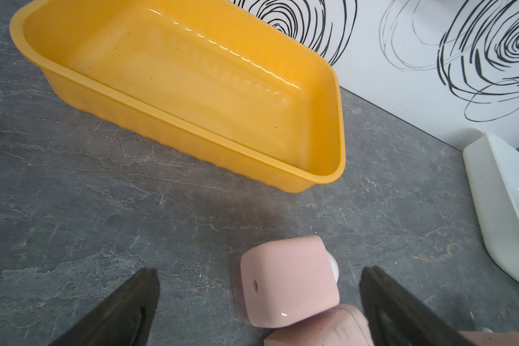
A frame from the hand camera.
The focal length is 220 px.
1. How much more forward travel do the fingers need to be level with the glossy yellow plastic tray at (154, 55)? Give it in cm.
28.1
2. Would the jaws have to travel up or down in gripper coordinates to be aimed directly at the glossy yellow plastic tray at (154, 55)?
up
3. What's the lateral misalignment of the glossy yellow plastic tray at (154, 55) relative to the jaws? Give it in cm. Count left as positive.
15.1
